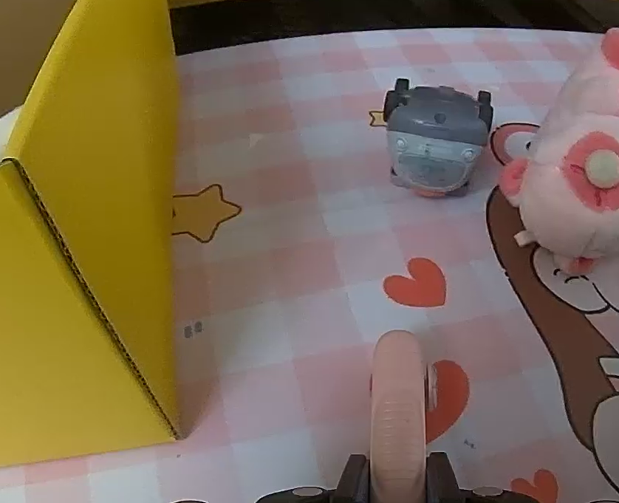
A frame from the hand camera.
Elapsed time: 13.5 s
Tell me which of the counter seen at [292, 237] and the spot seen at [397, 415] is more distant from the lens. -> the counter
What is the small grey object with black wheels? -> A toy car
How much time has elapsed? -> 13.5 s
What's the camera's distance to the spot at [550, 324]? Roughly is fine. -> 8 in
What's the spatial distance between the spot seen at [397, 415] and the counter seen at [292, 237]? Roughly is fine. -> 4 in
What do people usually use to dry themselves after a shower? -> A towel
Check which of the spot at [510, 180] and the spot at [395, 352] is farther from the camera. -> the spot at [510, 180]
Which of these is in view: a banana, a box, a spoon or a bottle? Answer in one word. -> Box
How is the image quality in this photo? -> The picture is a little soft and grainy, but the main objects are clear.
